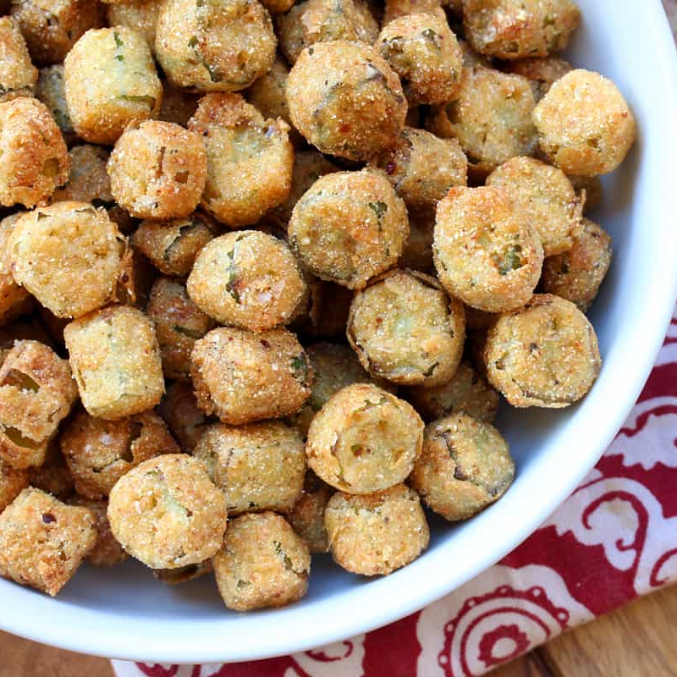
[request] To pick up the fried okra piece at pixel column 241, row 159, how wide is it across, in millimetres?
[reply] Around 14 mm, I'd say.
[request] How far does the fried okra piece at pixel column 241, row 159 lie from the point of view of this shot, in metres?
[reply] Approximately 0.25 m.
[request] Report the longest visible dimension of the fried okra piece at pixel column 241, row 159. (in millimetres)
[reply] About 21 mm, I think.
